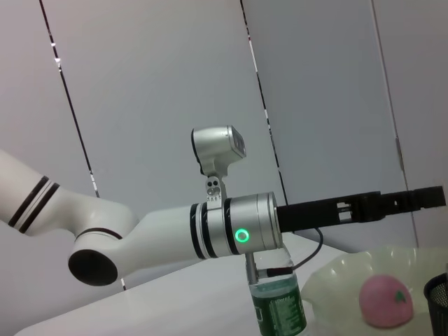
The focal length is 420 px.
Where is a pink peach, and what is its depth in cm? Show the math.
Pixel: (384, 300)
Edge pixels: (359, 301), (411, 301)
Size in pixels = 411 − 359 = 52 px
Actual size ≈ 6.2 cm
Distance from the camera = focal length × actual size / size in pixels = 420 × 6.2 / 52 = 50.1 cm
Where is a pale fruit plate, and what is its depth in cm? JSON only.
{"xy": [350, 269], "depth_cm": 60.7}
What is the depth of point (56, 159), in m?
0.818
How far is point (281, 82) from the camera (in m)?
0.861
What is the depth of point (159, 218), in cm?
45.5
